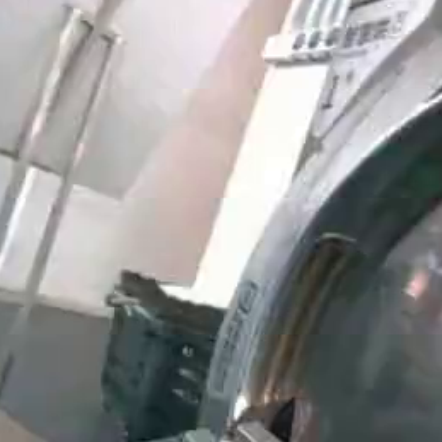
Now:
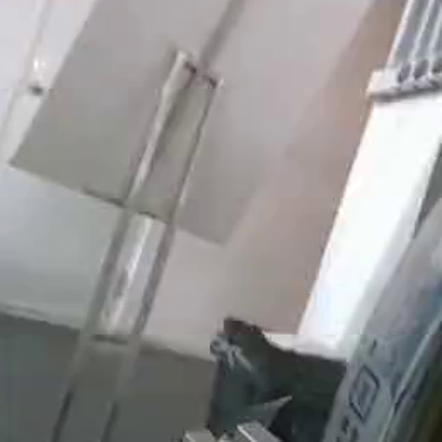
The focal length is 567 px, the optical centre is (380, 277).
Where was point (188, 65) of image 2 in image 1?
[84, 23]
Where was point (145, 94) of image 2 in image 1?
[39, 49]
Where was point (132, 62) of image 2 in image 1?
[24, 15]
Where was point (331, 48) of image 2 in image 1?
[228, 14]
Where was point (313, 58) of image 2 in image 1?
[210, 23]
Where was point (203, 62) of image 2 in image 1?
[99, 20]
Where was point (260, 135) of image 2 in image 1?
[157, 95]
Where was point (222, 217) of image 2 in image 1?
[119, 173]
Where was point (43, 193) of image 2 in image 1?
out of view
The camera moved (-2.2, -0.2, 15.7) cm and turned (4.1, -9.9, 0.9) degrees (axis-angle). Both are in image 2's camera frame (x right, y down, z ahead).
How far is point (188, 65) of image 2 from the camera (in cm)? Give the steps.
In image 1: (84, 23)
Lens distortion: too large to triangulate
Depth ≈ 125.6 cm
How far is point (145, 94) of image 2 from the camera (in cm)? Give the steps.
In image 1: (39, 49)
Lens distortion: too large to triangulate
Depth ≈ 122.8 cm
